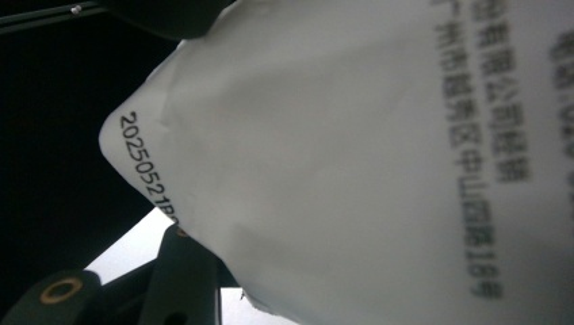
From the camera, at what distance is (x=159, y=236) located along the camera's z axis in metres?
0.35

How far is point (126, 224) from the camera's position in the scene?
388mm

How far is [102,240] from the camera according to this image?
0.37m

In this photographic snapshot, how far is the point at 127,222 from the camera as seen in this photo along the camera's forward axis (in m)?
0.39

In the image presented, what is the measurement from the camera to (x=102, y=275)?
31.6cm
